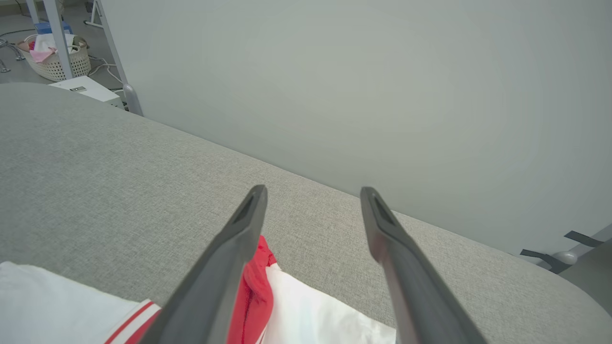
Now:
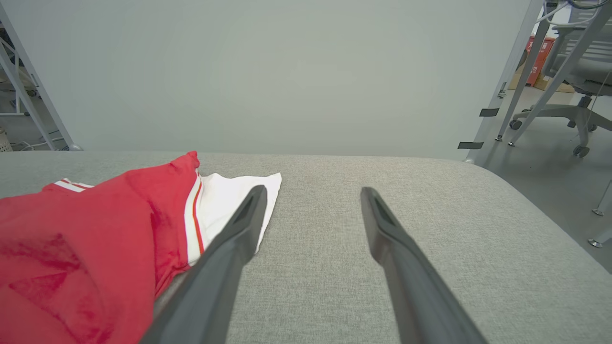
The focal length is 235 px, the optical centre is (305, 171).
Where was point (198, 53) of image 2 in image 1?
[264, 18]
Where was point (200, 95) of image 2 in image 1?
[256, 70]
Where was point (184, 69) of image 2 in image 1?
[245, 34]
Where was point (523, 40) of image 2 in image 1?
out of view
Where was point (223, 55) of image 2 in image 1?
[294, 28]
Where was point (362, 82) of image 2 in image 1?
[473, 115]
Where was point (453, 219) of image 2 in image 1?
out of view
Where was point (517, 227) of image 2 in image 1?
out of view
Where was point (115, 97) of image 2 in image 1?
[169, 48]
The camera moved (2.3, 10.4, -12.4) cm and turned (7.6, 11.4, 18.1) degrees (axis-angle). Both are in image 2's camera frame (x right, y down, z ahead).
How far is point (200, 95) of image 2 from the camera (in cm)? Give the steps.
In image 1: (256, 70)
Lens distortion: small
Corrected for the turn = (256, 70) rotated by (-7.6, -11.4, -18.1) degrees = (183, 127)
Disparity in y = 127 - 95 = 32 px
Pixels from centre = 127 - 171 = -44 px
Depth = (focal length * move down - pixels from centre * move ahead) / disparity = (235 * 10.4 - (-44) * (-12.4)) / 32 = (2444 - 545.6) / 32 = 1898.4 / 32 = 59.3 cm
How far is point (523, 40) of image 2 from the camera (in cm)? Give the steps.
In image 1: out of view, so can't triangulate
Depth by eye: about 47.9 cm
